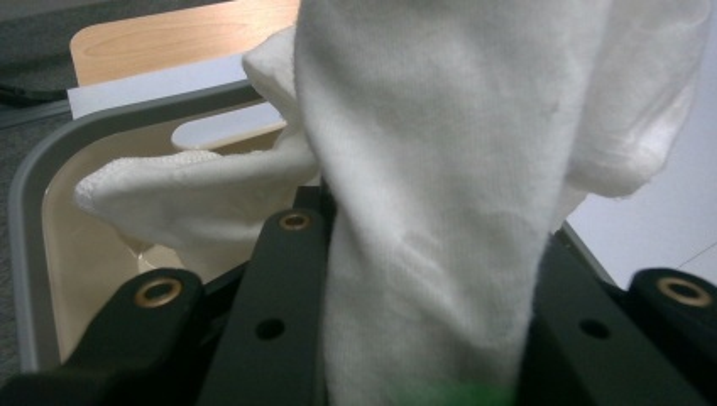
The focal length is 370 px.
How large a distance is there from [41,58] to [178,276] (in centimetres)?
141.3

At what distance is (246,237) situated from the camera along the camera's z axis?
0.13m

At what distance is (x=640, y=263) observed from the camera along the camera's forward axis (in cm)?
25.5

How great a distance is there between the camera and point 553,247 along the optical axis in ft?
0.25

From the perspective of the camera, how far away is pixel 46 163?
0.469 ft

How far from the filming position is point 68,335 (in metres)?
0.13

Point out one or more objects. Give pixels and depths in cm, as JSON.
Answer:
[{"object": "white cloth", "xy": [438, 210], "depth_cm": 6.1}, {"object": "tray", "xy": [34, 210], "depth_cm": 13.6}]

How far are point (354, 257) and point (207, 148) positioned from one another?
157 mm

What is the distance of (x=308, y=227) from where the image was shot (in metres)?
0.08

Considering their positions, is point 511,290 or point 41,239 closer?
point 511,290

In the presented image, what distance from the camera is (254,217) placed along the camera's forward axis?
0.12 m

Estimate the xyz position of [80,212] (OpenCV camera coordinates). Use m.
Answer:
(-0.124, 0.004, 0.163)

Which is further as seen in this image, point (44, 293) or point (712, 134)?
point (712, 134)

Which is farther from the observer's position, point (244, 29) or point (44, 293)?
point (244, 29)

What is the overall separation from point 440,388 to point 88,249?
0.554ft

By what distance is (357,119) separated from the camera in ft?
0.21

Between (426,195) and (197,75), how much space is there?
0.28m

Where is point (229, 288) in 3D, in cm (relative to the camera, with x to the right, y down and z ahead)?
(-2.7, 1.8, 7.7)
